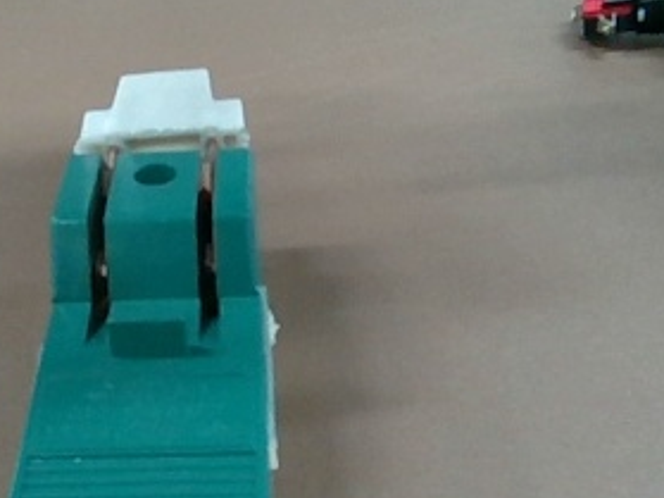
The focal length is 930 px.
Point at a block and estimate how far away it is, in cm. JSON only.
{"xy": [146, 458], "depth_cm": 15.5}
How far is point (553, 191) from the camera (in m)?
0.264
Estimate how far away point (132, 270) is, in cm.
18.2
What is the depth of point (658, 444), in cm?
18.7
